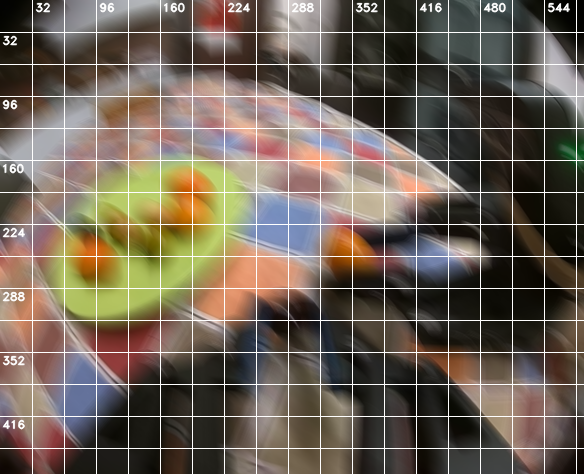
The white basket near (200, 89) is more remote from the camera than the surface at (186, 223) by 422 mm.
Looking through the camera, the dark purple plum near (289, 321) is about 108 mm away.
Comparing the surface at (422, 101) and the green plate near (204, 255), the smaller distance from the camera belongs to the green plate near (204, 255).
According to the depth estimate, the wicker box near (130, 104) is 549 mm from the camera.
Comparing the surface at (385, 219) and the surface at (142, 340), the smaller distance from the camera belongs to the surface at (142, 340).
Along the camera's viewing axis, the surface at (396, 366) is 70 mm out.
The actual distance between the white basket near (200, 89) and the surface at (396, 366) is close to 865 mm.
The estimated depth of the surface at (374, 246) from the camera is 156 mm.
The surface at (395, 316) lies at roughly 148 mm from the camera.
